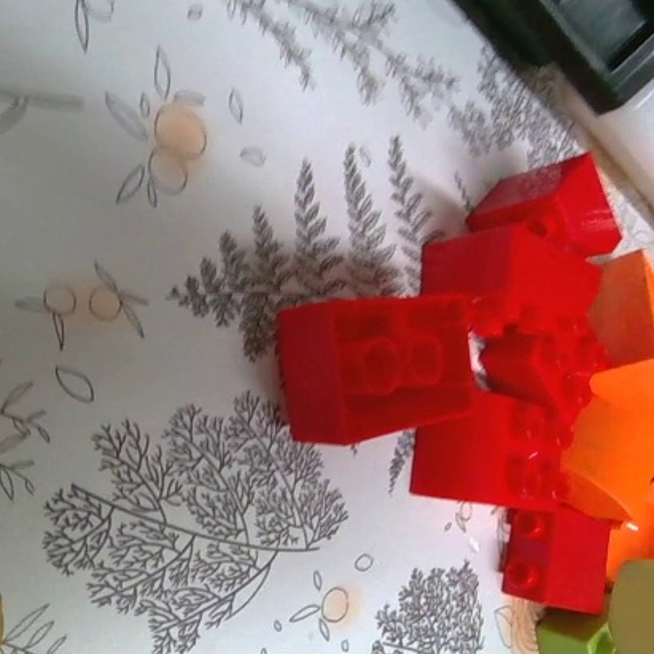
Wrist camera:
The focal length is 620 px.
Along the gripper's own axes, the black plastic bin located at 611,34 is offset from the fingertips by 97 millimetres to the right, 81 millimetres up and 149 millimetres forward.
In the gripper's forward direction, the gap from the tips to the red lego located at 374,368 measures 61 millimetres.
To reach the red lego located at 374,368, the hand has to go right.
